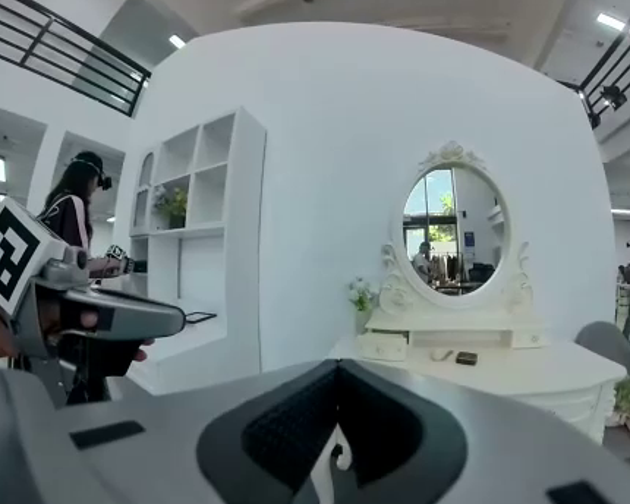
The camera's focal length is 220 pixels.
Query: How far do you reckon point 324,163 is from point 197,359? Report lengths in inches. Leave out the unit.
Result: 42.6
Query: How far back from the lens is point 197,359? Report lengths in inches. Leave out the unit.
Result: 32.1
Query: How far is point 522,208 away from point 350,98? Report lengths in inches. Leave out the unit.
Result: 40.0
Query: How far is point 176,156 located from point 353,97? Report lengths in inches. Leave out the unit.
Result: 49.6
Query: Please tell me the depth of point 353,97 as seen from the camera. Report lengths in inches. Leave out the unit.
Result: 41.4
